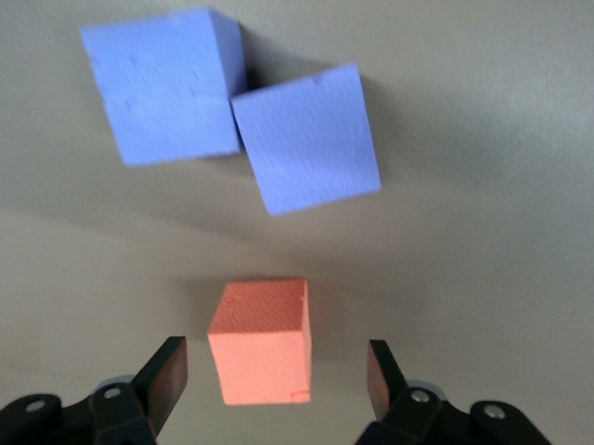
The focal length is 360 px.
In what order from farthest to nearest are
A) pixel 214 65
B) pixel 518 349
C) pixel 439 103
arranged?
pixel 518 349 → pixel 439 103 → pixel 214 65

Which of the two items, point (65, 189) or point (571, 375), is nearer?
point (65, 189)

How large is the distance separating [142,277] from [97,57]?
168 millimetres

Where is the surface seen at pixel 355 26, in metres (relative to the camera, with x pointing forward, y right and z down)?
(0.201, 0.031, -0.113)

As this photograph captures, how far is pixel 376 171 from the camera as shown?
175mm

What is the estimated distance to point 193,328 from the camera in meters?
0.296

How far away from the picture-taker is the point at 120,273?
0.275 meters

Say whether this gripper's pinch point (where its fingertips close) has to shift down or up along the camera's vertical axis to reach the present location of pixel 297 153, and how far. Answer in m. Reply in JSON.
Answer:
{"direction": "up", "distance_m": 0.097}

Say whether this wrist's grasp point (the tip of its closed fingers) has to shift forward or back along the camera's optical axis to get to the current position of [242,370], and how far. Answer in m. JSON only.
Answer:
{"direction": "forward", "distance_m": 0.070}

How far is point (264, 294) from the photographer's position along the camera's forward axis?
25.9 cm

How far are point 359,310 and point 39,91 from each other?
26.4cm

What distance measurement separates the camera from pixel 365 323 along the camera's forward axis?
287mm

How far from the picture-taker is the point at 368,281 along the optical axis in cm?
27.0

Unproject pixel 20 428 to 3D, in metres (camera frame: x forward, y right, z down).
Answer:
(0.092, -0.072, 0.052)

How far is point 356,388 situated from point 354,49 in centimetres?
27.0

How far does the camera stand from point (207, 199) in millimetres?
248

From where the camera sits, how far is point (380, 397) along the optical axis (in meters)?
0.126

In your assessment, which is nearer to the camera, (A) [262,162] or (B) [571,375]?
(A) [262,162]

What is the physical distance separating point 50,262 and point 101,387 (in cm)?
21.1

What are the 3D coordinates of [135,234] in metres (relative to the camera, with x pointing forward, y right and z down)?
(0.261, -0.120, 0.006)

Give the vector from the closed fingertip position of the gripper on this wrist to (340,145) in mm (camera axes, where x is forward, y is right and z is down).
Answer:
(6, 29, -101)

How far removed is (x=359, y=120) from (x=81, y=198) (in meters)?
0.202

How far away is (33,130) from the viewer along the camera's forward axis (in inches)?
9.12

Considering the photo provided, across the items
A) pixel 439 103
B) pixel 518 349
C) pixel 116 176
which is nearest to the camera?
pixel 439 103

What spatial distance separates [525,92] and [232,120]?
175 mm

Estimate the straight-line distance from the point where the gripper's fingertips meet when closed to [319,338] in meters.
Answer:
0.137

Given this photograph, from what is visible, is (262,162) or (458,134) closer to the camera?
(262,162)
